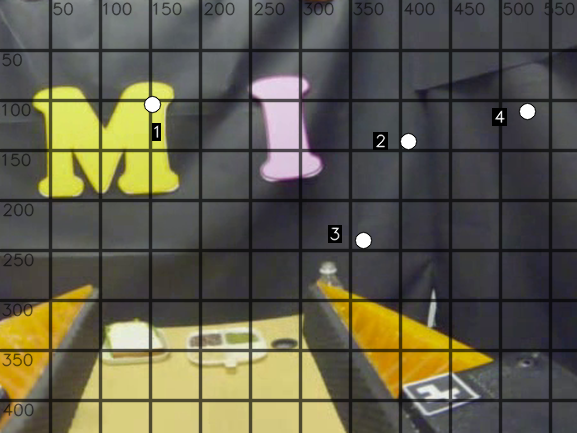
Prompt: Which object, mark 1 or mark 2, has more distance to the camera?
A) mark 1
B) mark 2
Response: B) mark 2

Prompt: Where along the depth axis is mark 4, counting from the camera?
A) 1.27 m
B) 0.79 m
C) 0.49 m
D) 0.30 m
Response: B) 0.79 m

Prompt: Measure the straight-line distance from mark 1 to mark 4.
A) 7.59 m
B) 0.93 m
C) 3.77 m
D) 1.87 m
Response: B) 0.93 m

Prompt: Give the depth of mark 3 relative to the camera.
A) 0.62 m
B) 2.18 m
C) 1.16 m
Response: C) 1.16 m

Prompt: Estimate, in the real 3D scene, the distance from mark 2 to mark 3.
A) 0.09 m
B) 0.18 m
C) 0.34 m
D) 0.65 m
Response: C) 0.34 m

